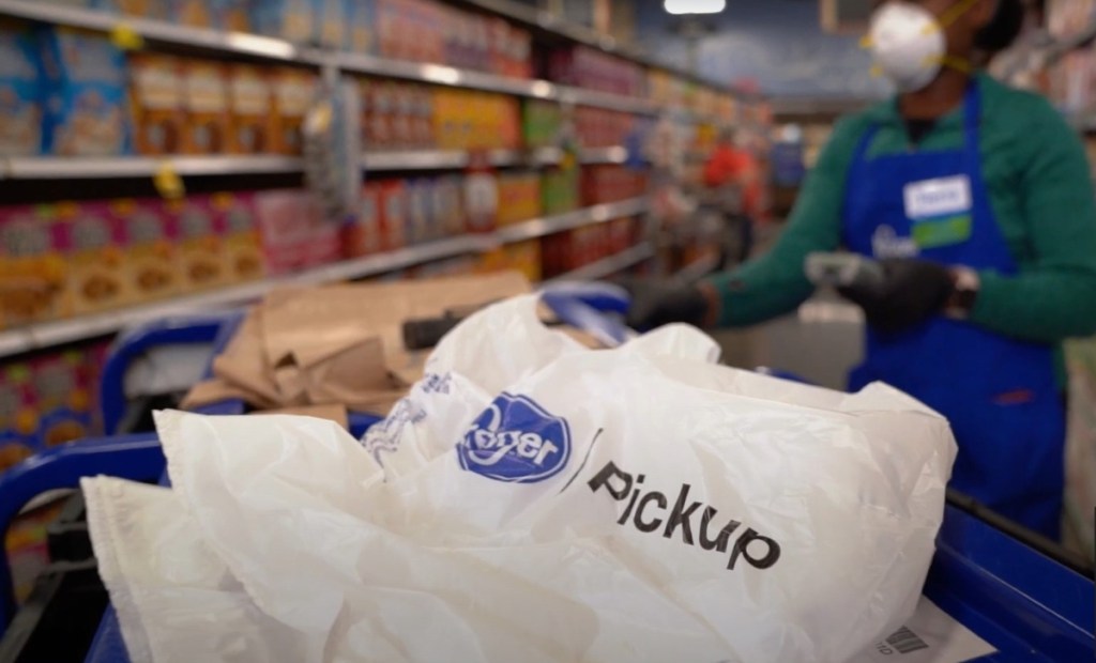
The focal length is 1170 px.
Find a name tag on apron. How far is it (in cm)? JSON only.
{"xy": [940, 211], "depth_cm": 196.9}
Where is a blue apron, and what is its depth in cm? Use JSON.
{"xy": [955, 350], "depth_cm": 195.6}
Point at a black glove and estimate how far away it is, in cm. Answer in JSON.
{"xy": [903, 294], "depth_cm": 175.8}
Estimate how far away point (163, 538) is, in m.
1.132
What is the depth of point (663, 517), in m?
1.102
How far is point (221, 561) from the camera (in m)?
1.112
